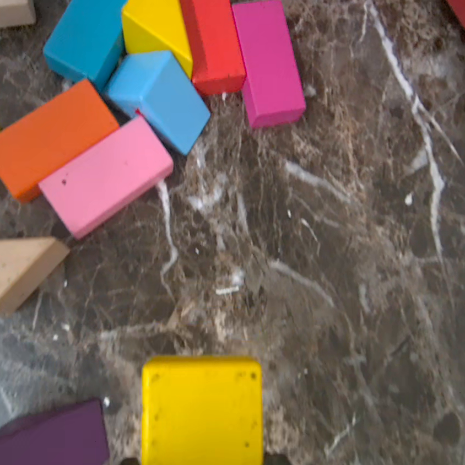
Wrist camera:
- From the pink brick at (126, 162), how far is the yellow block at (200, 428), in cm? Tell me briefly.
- My estimate is 13.2 cm.
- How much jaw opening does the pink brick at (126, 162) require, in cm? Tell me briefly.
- Best guess: 3.1 cm.
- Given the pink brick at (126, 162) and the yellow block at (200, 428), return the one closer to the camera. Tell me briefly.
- The yellow block is in front.
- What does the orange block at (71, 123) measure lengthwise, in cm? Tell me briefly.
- 6.0 cm or so.
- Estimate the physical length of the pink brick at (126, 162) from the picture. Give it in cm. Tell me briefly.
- I'd put the pink brick at (126, 162) at 6.0 cm.
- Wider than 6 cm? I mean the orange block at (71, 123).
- no
